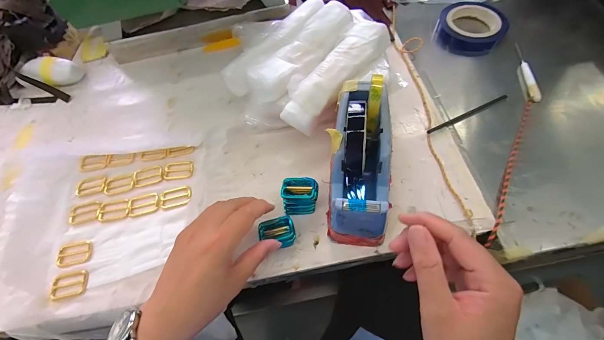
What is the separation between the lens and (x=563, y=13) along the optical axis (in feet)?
1.842

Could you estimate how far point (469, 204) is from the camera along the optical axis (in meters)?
0.387

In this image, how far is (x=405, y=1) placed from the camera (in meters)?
0.592

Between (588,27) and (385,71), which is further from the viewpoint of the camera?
(588,27)

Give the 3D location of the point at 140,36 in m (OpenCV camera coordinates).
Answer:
(-0.320, -0.266, 0.573)

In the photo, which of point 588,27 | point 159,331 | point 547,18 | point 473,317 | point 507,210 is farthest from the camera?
point 547,18

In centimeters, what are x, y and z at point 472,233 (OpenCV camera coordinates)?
(21.7, 8.1, 36.7)

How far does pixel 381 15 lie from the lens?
0.567 m

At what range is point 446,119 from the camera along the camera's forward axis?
447 millimetres

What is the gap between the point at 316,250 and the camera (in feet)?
1.249

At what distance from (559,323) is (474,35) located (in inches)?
24.96

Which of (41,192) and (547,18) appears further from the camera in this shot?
(547,18)

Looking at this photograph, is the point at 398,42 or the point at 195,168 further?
the point at 398,42

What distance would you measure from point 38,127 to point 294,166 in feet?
1.600

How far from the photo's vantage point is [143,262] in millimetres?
385

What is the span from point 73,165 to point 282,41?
392 mm

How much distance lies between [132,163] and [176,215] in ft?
0.440

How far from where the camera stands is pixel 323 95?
395 millimetres

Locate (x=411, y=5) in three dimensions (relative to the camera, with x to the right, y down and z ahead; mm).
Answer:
(226, -341, 597)

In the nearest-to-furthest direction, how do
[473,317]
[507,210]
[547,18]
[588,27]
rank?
[473,317] → [507,210] → [588,27] → [547,18]

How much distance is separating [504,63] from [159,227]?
75.2 centimetres

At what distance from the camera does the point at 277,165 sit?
45.1 centimetres

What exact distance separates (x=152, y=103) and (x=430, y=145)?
0.493m
